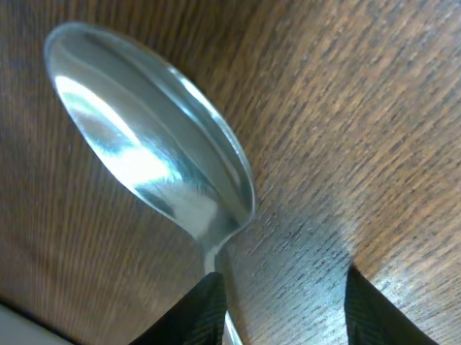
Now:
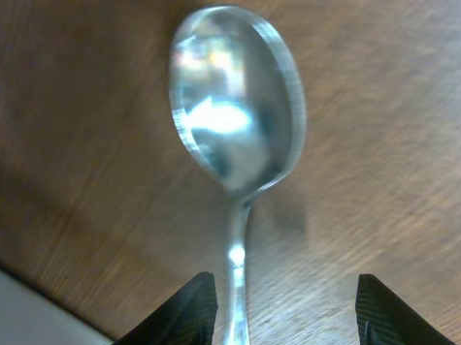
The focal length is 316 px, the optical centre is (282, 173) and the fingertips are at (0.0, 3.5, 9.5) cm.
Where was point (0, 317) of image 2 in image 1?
out of view
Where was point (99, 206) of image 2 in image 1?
[78, 255]
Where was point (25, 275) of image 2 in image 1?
[28, 311]
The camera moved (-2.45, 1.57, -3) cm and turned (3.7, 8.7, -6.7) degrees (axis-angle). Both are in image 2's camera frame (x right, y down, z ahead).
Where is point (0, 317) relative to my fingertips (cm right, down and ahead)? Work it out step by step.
In image 1: out of view, so can't triangulate
Depth by eye: about 18.1 cm
Right of the camera: about -16.3 cm
Down from the camera: about 8.4 cm
Offset = (right, down, depth) - fingertips = (-16.3, 8.4, 18.1) - (0.0, 3.5, 9.5) = (-16.3, 4.9, 8.6) cm
Is that point where the fingertips would close? no
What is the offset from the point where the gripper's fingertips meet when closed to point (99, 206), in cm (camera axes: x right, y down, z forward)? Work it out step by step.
In image 1: (78, 255)
Lens distortion: small
With the camera's turn undone = (78, 255) rotated by (-3.7, -8.7, 6.7) degrees = (-14, 258)
Parallax in x = -14 - 99 = -113 px
Pixels from centre = -14 - 282 = -296 px
Depth = (focal length * move right - pixels from centre * move ahead) / parallax = (316 * (-2.45) - (-296) * (-3)) / (-113) = (-774.2 - 888) / (-113) = -1662.2 / (-113) = 14.7 cm
Right of the camera = (x - centre x) * depth / focal length = (99 - 282) * 14.7 / 316 = -8.5 cm
Down from the camera = (y - centre y) * depth / focal length = (206 - 173) * 14.7 / 316 = 1.5 cm
Offset = (right, down, depth) - fingertips = (-8.5, 1.5, 14.7) - (0.0, 3.5, 9.5) = (-8.5, -2.0, 5.2) cm
Is that point where the fingertips would close? no
